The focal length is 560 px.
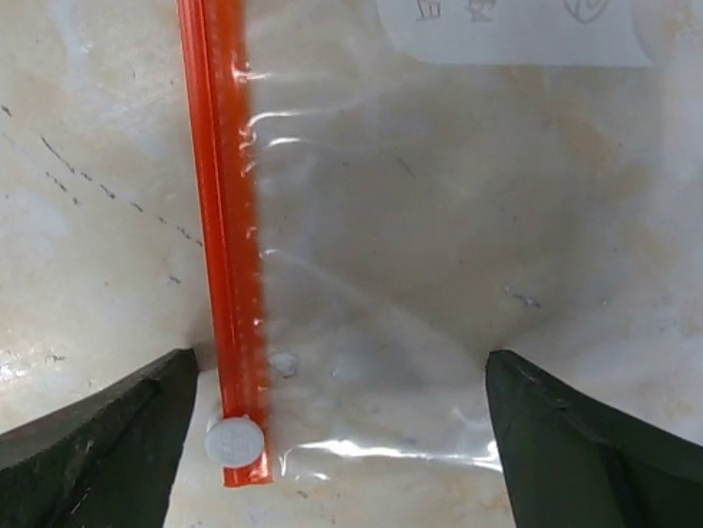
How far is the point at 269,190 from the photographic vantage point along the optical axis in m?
0.130

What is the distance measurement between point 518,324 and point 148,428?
9.2cm

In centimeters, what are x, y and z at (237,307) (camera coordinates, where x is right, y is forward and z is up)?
(-2.9, 14.2, -1.1)

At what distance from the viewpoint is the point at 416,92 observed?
0.397 feet

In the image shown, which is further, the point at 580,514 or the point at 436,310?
the point at 436,310

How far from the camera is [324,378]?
0.499 ft

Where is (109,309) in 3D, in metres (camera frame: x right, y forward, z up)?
(-0.062, 0.143, -0.012)

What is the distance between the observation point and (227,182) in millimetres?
129

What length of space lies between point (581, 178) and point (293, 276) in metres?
0.072

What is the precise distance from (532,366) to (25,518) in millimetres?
94

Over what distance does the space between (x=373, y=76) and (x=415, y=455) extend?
10.7cm

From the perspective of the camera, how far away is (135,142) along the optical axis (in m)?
0.125

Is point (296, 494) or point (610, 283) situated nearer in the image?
point (610, 283)

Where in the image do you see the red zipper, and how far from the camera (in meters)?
(218,214), 0.132 meters

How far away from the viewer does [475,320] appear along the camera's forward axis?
145mm

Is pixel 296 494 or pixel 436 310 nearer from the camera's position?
pixel 436 310

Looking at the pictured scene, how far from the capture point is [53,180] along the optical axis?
5.08 inches

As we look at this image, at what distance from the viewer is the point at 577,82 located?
0.393 ft
